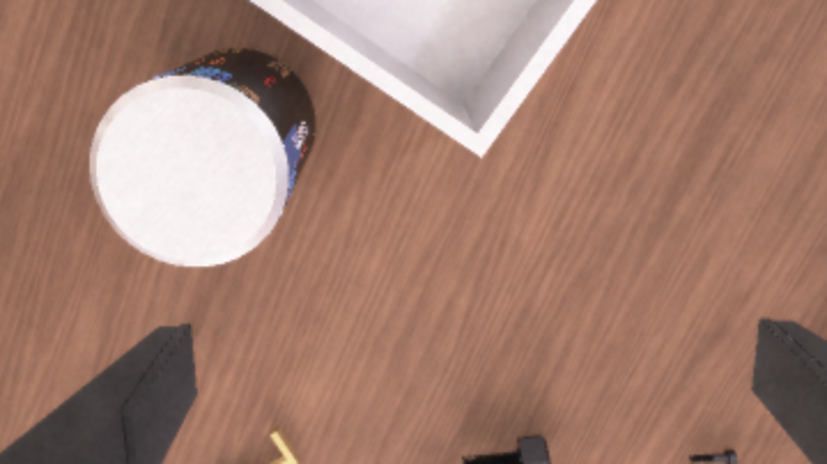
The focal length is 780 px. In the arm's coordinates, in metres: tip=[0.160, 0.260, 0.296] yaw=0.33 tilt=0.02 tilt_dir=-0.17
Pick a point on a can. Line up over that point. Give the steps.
Can: at (203, 157)
Going straight down, the gripper lands at: (424, 105)
Gap right in the image: about -0.084 m
Gap up in the image: about 0.000 m
Image right, in the arm's axes = (cos(yaw), sin(yaw)) = (cos(0.33), sin(0.33)) = (0.946, 0.324)
Image up, in the arm's axes = (-sin(yaw), cos(yaw)) = (-0.324, 0.946)
Move = gap right * image right + gap up * image up = -0.084 * (0.946, 0.324) + 0.000 * (-0.324, 0.946) = (-0.079, -0.027) m
New position = tip + move = (0.160, 0.260) + (-0.079, -0.027) = (0.081, 0.233) m
Length of the move = sqrt((-0.079)^2 + (-0.027)^2) = 0.083 m
Lined up before moving (within 0.02 m)? 0.083 >= 0.02, so no
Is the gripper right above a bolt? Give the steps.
Bolt: at (518, 460)
Going straight down, the gripper lands at: (424, 105)
Gap right in the image: about 0.050 m
Gap up in the image: about -0.195 m
Image right, in the arm's axes = (cos(yaw), sin(yaw)) = (cos(0.33), sin(0.33)) = (0.946, 0.324)
Image up, in the arm's axes = (-sin(yaw), cos(yaw)) = (-0.324, 0.946)
Move = gap right * image right + gap up * image up = 0.050 * (0.946, 0.324) + (-0.195) * (-0.324, 0.946) = (0.110, -0.168) m
New position = tip + move = (0.160, 0.260) + (0.110, -0.168) = (0.270, 0.092) m
Length of the move = sqrt(0.110^2 + (-0.168)^2) = 0.201 m
Lined up (within 0.02 m)? 0.201 >= 0.02, so no
